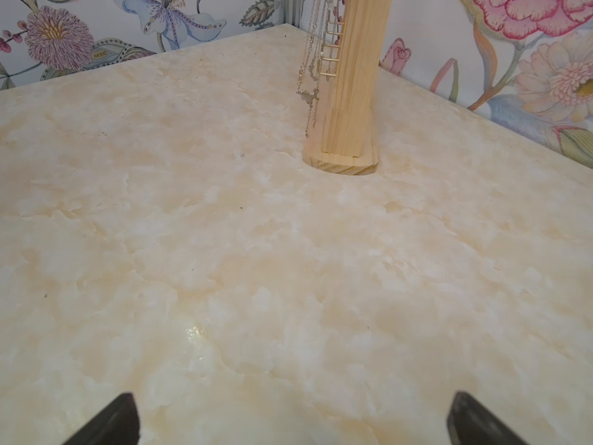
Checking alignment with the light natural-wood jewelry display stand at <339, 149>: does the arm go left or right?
The light natural-wood jewelry display stand? right.
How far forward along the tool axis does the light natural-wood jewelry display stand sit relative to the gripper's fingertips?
303 millimeters forward.
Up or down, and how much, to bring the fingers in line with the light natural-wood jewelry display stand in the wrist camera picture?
Target offset 6 millimeters up.
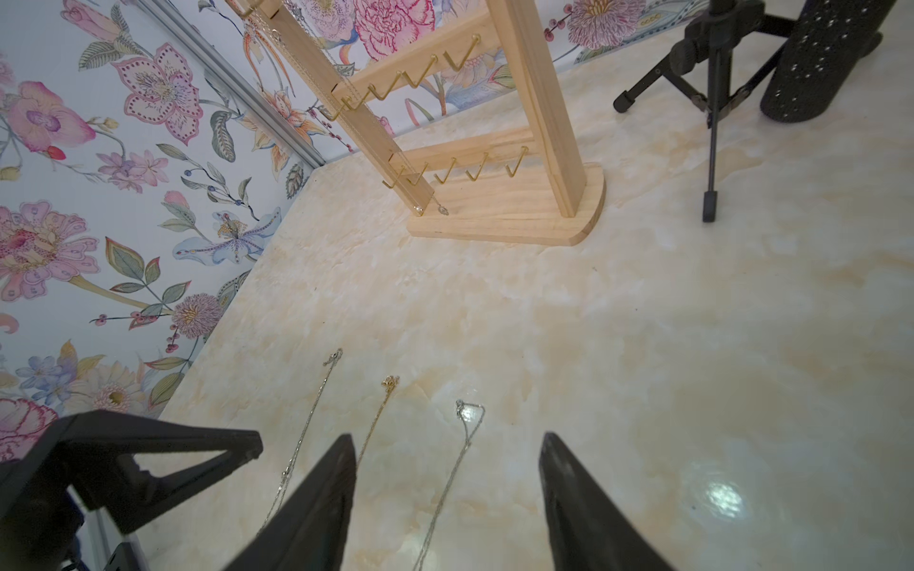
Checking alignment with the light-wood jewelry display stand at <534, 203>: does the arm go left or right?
The light-wood jewelry display stand? right.
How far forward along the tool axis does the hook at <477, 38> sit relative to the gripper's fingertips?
190 millimeters forward.
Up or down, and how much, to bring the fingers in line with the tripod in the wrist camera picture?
Target offset 129 millimeters up.
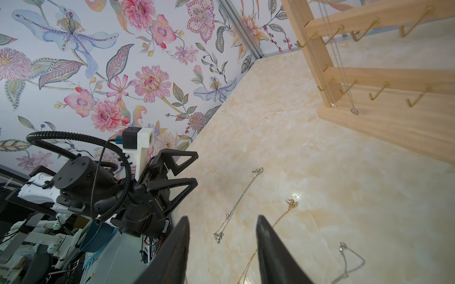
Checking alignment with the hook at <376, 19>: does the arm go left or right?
The hook at <376, 19>? right.
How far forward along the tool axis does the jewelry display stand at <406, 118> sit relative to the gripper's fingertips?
167 millimeters forward.
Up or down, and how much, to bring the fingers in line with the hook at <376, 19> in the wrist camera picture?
Target offset 117 millimeters up.
